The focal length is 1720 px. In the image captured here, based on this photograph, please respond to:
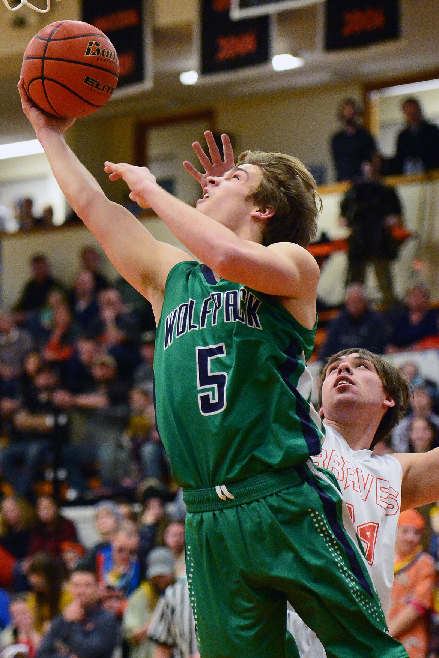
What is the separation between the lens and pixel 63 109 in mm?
5292

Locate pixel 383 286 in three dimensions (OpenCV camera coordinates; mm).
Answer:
(1851, -483, 19456)

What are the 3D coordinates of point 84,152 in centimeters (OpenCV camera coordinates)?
(-216, -284, 2762)

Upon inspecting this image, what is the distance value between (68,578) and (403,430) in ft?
10.3

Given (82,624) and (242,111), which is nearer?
(82,624)

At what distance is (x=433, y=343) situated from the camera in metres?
16.8

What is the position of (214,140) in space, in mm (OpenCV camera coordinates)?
(-17, -605, 5531)

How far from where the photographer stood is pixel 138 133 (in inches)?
1118

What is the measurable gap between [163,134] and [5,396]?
28.8 feet

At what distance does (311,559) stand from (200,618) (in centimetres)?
40

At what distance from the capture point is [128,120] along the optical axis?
28.5m

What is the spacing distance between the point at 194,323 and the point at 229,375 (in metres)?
0.25

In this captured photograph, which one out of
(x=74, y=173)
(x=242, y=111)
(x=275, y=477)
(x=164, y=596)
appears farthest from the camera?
(x=242, y=111)

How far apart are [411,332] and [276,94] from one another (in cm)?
994

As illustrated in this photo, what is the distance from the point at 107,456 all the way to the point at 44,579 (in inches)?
114

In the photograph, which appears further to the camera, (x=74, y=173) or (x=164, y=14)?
(x=164, y=14)

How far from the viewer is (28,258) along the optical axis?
26.2 metres

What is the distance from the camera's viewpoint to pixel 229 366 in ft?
14.6

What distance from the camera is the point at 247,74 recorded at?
21.5 metres

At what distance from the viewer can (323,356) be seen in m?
16.9

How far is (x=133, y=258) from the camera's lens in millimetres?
5065

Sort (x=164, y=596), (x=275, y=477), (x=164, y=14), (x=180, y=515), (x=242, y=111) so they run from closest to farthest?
(x=275, y=477), (x=164, y=596), (x=180, y=515), (x=164, y=14), (x=242, y=111)

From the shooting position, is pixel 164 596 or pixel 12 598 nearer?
pixel 164 596
